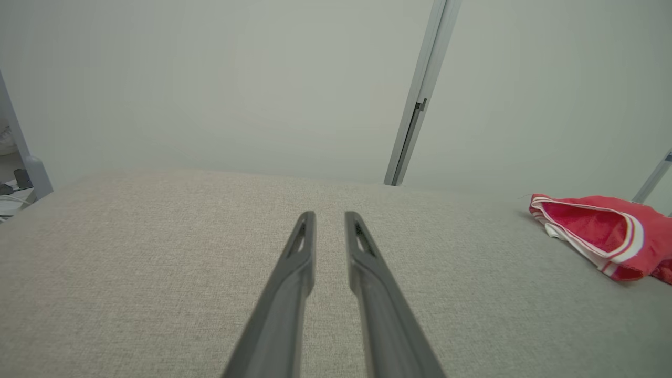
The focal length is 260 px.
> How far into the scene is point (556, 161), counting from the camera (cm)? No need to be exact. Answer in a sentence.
That's 82 cm.
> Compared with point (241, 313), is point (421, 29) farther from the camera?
yes
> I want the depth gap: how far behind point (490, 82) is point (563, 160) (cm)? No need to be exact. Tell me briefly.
About 15 cm further away.
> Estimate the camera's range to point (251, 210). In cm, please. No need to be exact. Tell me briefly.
32 cm or so.
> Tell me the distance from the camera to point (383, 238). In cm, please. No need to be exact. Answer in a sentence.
Point (383, 238) sits about 31 cm away.
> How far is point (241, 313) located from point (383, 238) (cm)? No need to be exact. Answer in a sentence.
They're about 17 cm apart.
